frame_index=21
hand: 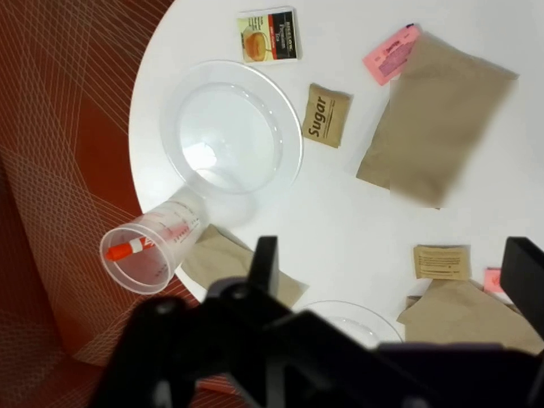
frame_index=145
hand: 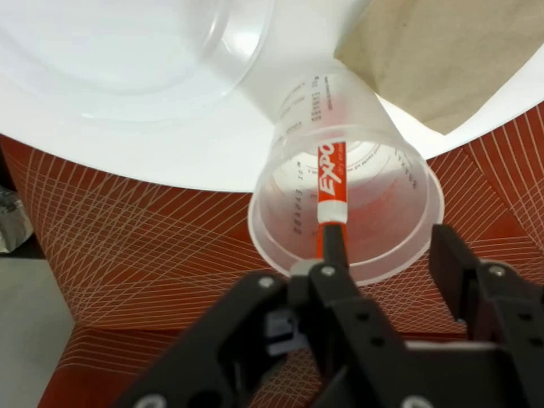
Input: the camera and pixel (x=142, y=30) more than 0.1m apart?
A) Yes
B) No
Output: A
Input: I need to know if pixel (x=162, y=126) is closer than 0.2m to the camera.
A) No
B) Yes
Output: A
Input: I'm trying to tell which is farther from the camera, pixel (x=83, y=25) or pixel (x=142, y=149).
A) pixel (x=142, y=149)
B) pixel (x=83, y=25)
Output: A
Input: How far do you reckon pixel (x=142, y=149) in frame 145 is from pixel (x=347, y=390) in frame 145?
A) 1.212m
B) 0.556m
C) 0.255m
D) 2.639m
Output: C
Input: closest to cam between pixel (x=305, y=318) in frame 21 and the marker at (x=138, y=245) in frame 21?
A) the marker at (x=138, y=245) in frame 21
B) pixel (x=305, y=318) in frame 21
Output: B
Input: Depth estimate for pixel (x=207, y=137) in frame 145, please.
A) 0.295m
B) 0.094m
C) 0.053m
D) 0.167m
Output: A
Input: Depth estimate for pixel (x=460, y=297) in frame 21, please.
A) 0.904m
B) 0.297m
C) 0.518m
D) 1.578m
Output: C
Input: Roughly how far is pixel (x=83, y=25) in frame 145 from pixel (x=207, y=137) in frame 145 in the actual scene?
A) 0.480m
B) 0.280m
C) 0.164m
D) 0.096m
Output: D
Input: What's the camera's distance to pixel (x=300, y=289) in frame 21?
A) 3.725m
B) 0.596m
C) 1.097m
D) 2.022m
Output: B
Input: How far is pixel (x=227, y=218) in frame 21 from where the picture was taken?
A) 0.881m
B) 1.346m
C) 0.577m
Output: C
